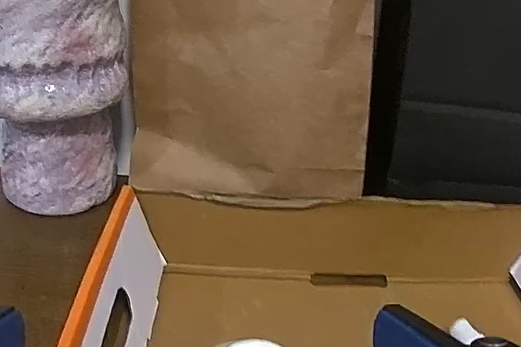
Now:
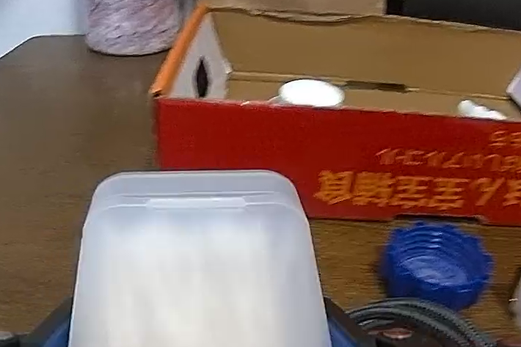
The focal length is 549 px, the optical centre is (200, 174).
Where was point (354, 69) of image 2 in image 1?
[321, 260]
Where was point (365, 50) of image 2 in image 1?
[336, 239]
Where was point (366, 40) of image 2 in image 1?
[338, 227]
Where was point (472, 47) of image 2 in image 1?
[472, 228]
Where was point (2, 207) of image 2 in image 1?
out of view
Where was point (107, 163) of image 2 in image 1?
out of view
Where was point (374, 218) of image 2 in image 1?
out of view
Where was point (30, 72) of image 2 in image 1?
out of view
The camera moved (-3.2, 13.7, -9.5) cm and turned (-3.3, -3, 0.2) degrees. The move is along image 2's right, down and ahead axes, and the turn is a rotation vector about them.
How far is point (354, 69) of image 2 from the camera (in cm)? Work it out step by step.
Same point in image 1: (321, 260)
Lens distortion: too large to triangulate
Depth ≈ 48.7 cm
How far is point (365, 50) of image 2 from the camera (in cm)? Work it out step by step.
Same point in image 1: (336, 239)
Lens distortion: too large to triangulate
Depth ≈ 47.7 cm
